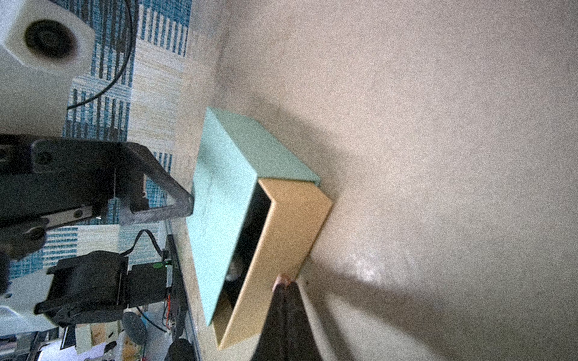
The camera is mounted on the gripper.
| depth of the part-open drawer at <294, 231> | 8.9 cm |
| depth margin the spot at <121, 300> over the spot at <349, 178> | 22.7 cm |
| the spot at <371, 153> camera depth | 7.8 cm |
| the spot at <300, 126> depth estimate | 11.5 cm |
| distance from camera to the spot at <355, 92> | 8.6 cm |
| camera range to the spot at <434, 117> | 6.2 cm |
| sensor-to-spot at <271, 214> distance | 7.9 cm |
